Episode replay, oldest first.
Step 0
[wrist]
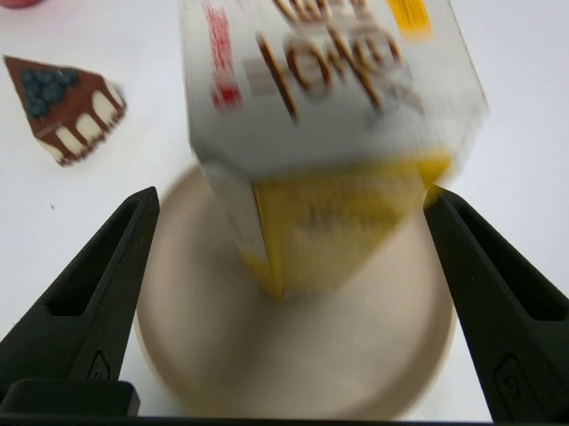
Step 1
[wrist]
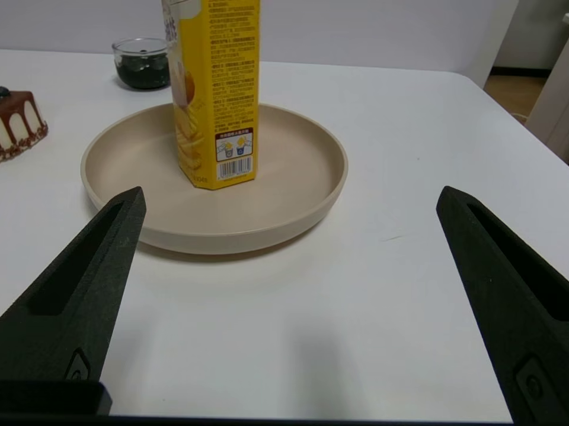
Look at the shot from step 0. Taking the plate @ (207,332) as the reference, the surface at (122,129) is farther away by 6 cm.
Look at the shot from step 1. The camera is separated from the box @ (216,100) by 28 cm.
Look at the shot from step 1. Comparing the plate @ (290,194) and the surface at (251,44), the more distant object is the plate @ (290,194).
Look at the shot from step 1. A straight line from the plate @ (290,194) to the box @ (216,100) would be 10 cm long.
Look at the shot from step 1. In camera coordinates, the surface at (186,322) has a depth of 23 cm.
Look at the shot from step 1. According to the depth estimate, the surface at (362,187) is 36 cm from the camera.
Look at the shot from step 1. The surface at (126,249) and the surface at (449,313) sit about 21 cm from each other.
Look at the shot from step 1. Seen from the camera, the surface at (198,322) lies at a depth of 23 cm.
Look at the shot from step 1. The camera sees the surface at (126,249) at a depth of 11 cm.
